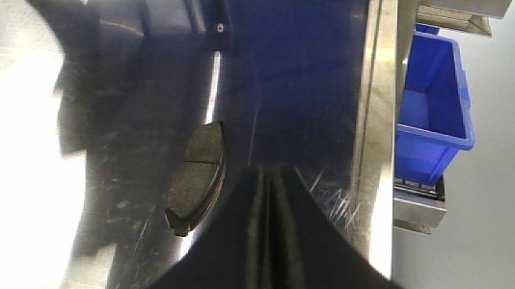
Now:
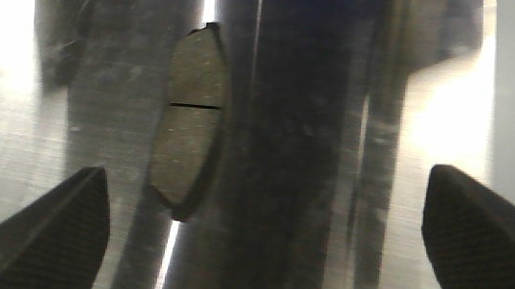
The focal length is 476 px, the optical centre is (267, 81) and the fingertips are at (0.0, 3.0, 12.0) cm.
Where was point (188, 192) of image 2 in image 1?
[191, 210]
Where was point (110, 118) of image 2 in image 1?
[141, 174]
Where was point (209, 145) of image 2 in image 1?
[210, 184]
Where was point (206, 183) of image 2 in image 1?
[204, 208]
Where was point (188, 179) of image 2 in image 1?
[192, 203]
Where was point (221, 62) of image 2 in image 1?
[223, 140]
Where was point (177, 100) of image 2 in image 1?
[191, 159]
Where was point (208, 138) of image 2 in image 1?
[210, 179]
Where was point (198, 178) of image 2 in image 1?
[199, 202]
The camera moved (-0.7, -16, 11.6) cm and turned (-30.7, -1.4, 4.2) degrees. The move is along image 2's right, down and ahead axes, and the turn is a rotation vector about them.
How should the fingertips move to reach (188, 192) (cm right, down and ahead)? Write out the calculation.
Match in image 1: (191, 210)
Lens distortion: small
With the camera's turn undone = (191, 210) rotated by (30.7, 1.4, -4.2) degrees = (203, -46)
Disparity in y = -46 - 192 = -238 px
Pixels from centre = -46 - 81 = -127 px
Depth = (focal length × move down - pixels from centre × move ahead) / disparity = (476 × (-16) - (-127) × 11.6) / (-238) = (-7616 - (-1473.2)) / (-238) = -6142.8 / (-238) = 25.8 cm
Right of the camera = (x - centre x) × depth / focal length = (188 - 267) × 25.8 / 476 = -4.3 cm
Down from the camera = (y - centre y) × depth / focal length = (192 - 81) × 25.8 / 476 = 6.0 cm
From the fingertips = (right, down, depth) - fingertips = (-4.3, 6.0, 25.8) - (0.0, 3.0, 12.0) = (-4.3, 3.0, 13.8) cm
Would closing now pinch that exact spot? no
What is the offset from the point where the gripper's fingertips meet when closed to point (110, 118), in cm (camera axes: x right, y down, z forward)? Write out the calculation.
Match in image 1: (141, 174)
Lens distortion: small
With the camera's turn undone = (141, 174) rotated by (30.7, 1.4, -4.2) degrees = (147, -79)
Disparity in y = -79 - 118 = -197 px
Pixels from centre = -79 - 81 = -160 px
Depth = (focal length × move down - pixels from centre × move ahead) / disparity = (476 × (-16) - (-160) × 11.6) / (-197) = (-7616 - (-1856)) / (-197) = -5760 / (-197) = 29.2 cm
Right of the camera = (x - centre x) × depth / focal length = (110 - 267) × 29.2 / 476 = -9.6 cm
Down from the camera = (y - centre y) × depth / focal length = (118 - 81) × 29.2 / 476 = 2.3 cm
From the fingertips = (right, down, depth) - fingertips = (-9.6, 2.3, 29.2) - (0.0, 3.0, 12.0) = (-9.6, -0.7, 17.2) cm
Would closing now pinch that exact spot? no
